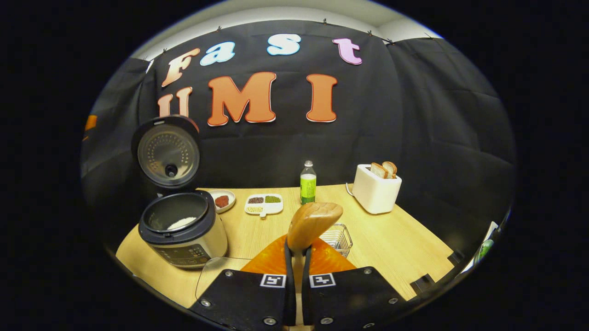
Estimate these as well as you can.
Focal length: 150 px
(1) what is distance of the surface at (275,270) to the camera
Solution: 7.5 centimeters
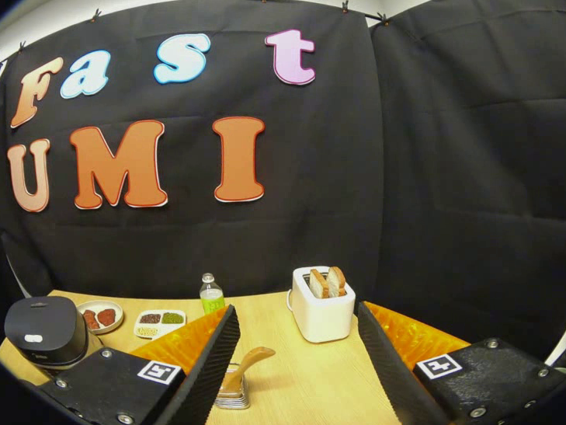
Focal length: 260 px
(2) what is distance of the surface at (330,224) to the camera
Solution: 87.8 centimeters
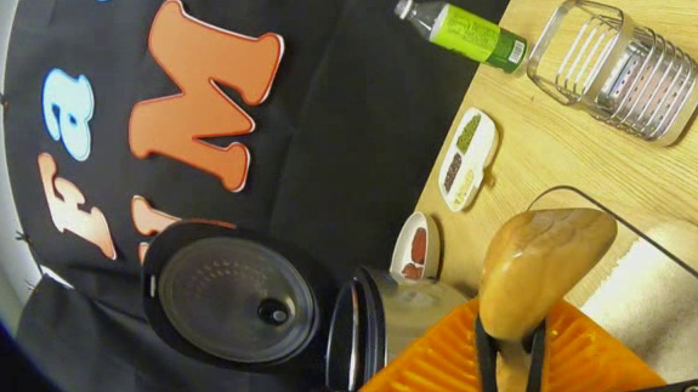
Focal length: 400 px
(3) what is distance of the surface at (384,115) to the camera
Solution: 76.5 centimeters
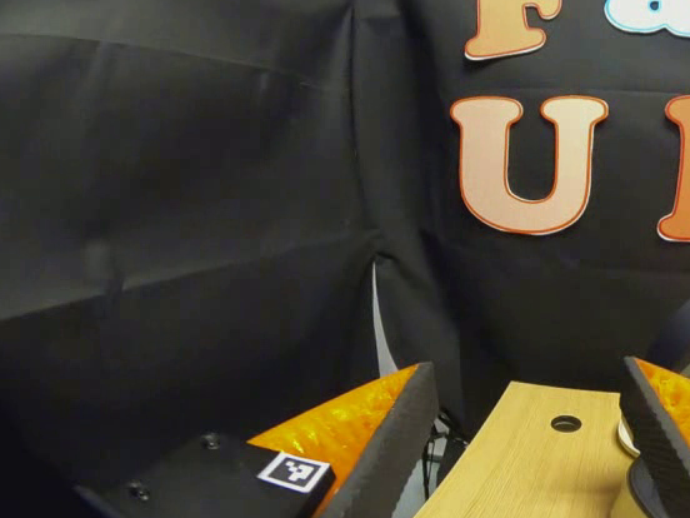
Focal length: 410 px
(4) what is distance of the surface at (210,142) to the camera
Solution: 65.7 centimeters
